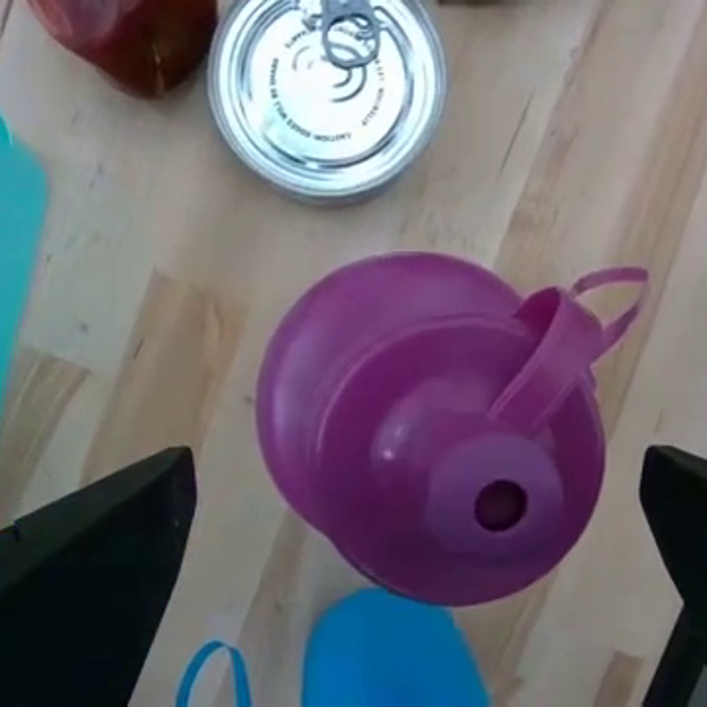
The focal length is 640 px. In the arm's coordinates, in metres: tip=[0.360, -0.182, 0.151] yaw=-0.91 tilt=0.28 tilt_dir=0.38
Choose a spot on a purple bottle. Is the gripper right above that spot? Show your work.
Purple bottle: pixel (429, 442)
Going straight down, the gripper lands at: (423, 469)
Offset right in the image ≈ -0.004 m
Offset up in the image ≈ 0.011 m
Image right, in the arm's axes = (cos(yaw), sin(yaw)) = (cos(-0.91), sin(-0.91)) = (0.614, -0.790)
Image up, in the arm's axes = (-sin(yaw), cos(yaw)) = (0.790, 0.614)
Move = offset right · image right + offset up · image up = -0.004 · (0.614, -0.790) + 0.011 · (0.790, 0.614) = (0.006, 0.010) m
New position = tip + move = (0.360, -0.182) + (0.006, 0.010) = (0.366, -0.172) m
Distance to move = √(0.006² + 0.010²) = 0.012 m
Lined up (within 0.02 m)? 0.012 < 0.02, so yes
